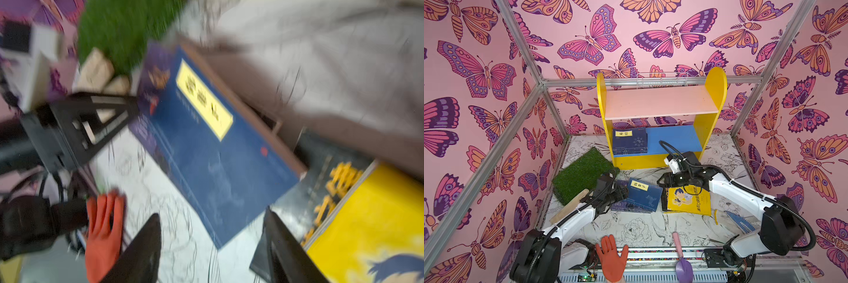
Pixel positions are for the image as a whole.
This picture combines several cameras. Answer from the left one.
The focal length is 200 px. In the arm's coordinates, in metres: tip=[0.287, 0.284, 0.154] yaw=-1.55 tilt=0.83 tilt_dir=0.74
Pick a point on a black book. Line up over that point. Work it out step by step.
Black book: at (322, 184)
Going straight down, the gripper lands at: (273, 185)
Offset right in the image: about 0.036 m
Offset up in the image: about 0.001 m
Image right, in the arm's axes = (cos(yaw), sin(yaw)) = (cos(-1.55), sin(-1.55)) = (0.021, -1.000)
Image up, in the arm's axes = (-sin(yaw), cos(yaw)) = (1.000, 0.021)
Move = offset right * image right + offset up * image up = 0.036 * (0.021, -1.000) + 0.001 * (1.000, 0.021) = (0.002, -0.036) m
Target = tip + move = (0.287, 0.284) + (0.002, -0.036) = (0.289, 0.248) m
Distance to move = sqrt(0.002^2 + (-0.036)^2) = 0.036 m
Lined up to begin with (within 0.02 m)? 0.036 >= 0.02, so no
